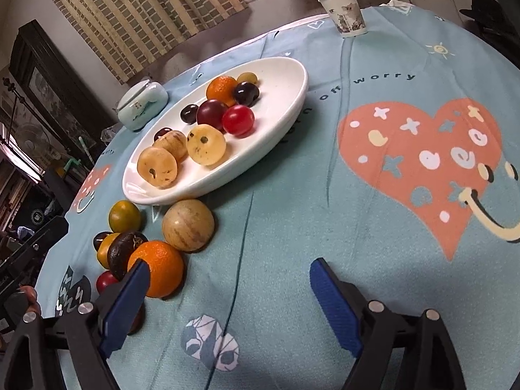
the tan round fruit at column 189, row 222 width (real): 3.8 cm
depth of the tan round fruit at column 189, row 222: 15.7 cm
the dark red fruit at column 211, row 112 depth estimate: 22.4 cm
